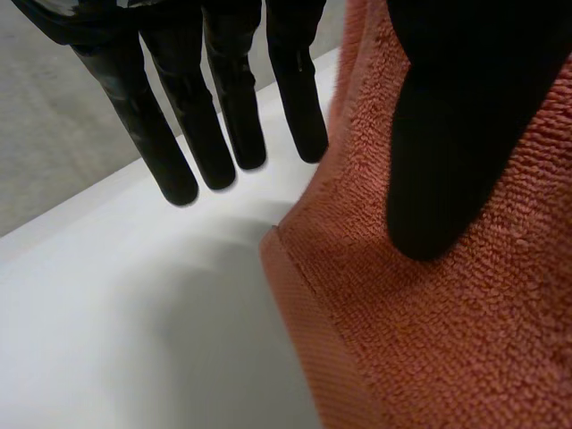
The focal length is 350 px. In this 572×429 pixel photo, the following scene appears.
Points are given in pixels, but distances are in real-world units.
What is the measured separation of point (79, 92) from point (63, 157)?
0.095m

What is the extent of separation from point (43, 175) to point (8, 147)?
49 mm

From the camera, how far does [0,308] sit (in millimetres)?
252

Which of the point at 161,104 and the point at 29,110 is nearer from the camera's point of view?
the point at 29,110

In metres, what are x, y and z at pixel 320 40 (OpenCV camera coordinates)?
(0.079, -0.416, 0.821)

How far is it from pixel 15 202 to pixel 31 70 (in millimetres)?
173

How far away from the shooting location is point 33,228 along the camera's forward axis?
1.356 feet

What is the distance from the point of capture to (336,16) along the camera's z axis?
0.851 metres

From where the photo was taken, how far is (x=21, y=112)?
448mm

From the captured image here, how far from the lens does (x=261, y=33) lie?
0.700 metres

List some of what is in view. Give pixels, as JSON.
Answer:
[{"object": "white table", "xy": [134, 340]}, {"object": "towel", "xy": [428, 340]}]

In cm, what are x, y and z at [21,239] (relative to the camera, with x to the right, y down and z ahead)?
(-29.5, 2.4, 38.7)

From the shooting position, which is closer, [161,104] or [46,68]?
[46,68]

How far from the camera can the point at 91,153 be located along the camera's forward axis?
1.671 feet

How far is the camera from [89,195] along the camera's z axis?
1.504 feet

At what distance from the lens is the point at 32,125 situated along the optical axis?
45.8 centimetres

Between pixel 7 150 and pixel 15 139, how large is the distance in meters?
0.017
